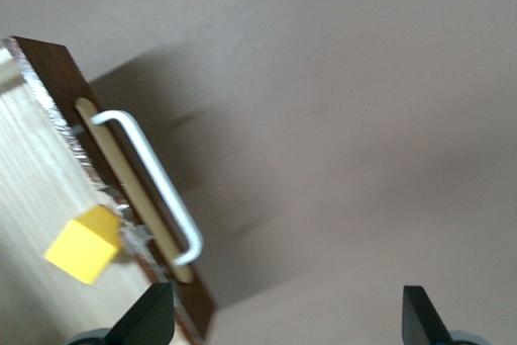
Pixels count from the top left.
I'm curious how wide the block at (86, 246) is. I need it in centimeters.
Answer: About 5.3 centimeters, judging by the image.
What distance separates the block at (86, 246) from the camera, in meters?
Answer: The depth is 0.367 meters.
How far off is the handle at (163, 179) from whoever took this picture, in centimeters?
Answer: The camera is 37.8 centimeters from the handle at (163, 179).
